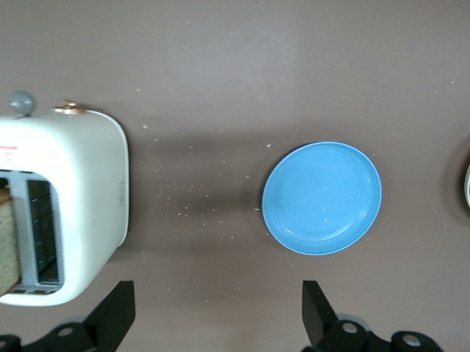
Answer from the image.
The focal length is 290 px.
> From the fingertips, how far forward (along the gripper axis) is the toaster?
0.148 m
> Distance from the jaw tips to the bread slice along the approach axis?
0.134 m
> State whether the bread slice appears left or right of the gripper.
left
> What's the horizontal offset of the toaster from the tool tip in this view?
0.160 m left
> The distance from the gripper fingertips to the blue plate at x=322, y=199 is what?
0.356 m
